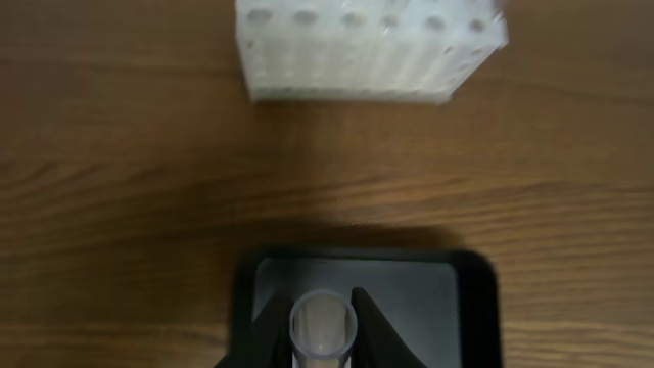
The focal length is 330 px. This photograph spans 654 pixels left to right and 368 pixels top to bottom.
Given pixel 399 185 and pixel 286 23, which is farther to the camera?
pixel 399 185

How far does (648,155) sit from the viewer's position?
0.32 m

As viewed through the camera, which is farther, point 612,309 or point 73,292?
point 612,309

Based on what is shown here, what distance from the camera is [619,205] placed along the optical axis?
30.6cm

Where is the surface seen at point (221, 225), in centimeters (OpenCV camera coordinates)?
(-7.9, 3.2, 26.6)

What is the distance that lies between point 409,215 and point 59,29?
0.35 metres

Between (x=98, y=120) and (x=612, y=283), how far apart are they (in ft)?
1.52

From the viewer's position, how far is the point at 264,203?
0.897 ft

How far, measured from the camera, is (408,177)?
0.955 ft

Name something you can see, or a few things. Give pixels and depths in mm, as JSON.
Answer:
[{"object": "black rectangular plastic tray", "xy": [439, 306], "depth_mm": 266}, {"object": "brown wooden table", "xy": [122, 184], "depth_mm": 266}, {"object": "white translucent tube rack", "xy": [369, 46], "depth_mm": 225}]

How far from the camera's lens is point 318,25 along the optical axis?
21.3cm

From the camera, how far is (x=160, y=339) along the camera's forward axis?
0.24 meters

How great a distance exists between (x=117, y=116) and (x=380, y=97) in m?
0.23

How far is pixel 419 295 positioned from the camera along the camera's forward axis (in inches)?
10.51

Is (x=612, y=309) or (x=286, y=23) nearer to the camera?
(x=286, y=23)

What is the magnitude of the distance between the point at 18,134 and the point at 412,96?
33.2cm

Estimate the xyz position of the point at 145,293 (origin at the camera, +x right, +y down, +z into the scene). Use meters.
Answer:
(-0.132, 0.082, 0.249)

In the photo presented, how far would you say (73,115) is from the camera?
0.28 meters
